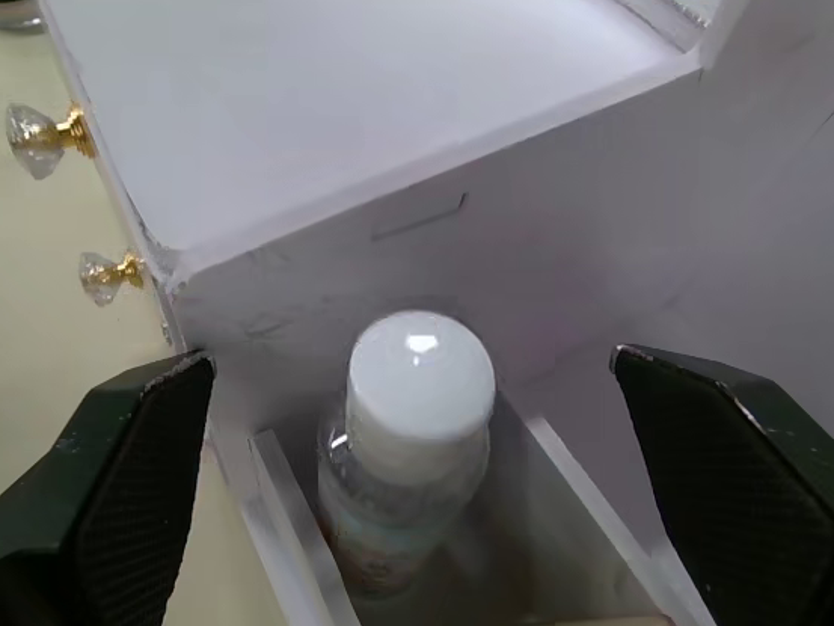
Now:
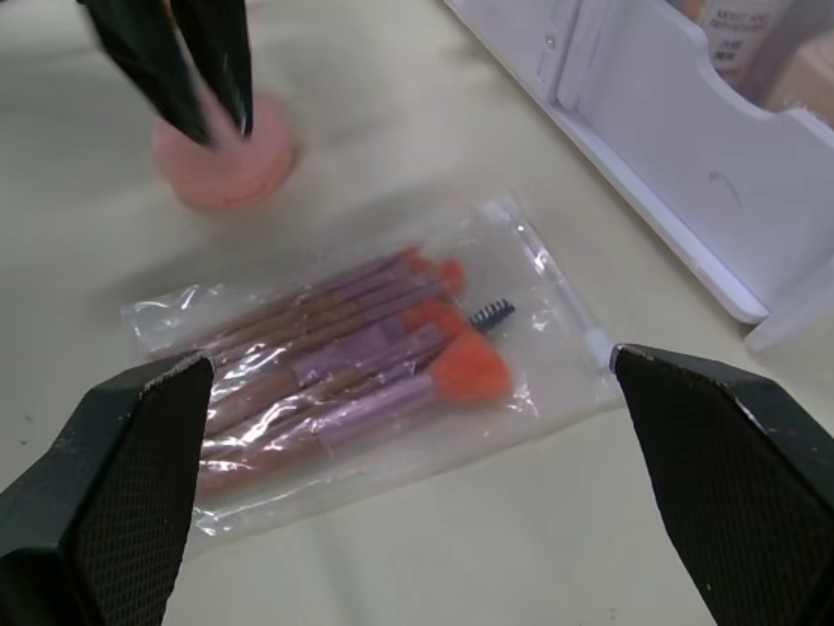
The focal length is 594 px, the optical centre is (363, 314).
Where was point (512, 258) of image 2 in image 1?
out of view
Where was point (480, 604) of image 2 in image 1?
out of view
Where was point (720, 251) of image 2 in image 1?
out of view
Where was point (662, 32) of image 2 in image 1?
[294, 540]
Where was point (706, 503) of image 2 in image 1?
on the gripper
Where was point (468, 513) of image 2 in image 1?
out of view
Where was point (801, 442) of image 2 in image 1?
on the gripper
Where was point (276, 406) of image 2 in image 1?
out of view
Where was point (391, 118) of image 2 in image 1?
hidden
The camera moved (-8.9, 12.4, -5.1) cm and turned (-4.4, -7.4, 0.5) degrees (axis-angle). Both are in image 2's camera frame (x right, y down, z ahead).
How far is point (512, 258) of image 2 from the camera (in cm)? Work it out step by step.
Same point in image 1: out of view, so can't triangulate
Depth by eye ≈ 20.9 cm
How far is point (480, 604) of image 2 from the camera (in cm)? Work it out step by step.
Same point in image 1: out of view, so can't triangulate
Depth by eye ≈ 15.3 cm
